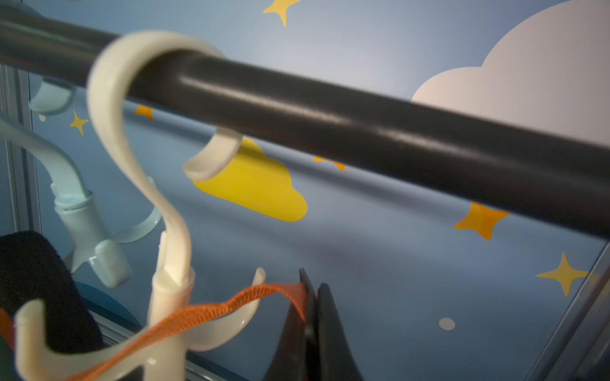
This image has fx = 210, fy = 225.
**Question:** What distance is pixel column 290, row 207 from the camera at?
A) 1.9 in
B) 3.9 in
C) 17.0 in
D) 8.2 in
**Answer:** C) 17.0 in

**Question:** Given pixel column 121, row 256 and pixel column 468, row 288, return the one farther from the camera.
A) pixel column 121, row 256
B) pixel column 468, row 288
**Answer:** B) pixel column 468, row 288

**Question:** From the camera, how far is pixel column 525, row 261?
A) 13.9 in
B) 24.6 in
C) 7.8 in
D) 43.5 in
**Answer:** A) 13.9 in

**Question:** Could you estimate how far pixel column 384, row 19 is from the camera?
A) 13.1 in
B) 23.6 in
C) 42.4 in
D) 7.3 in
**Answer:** A) 13.1 in

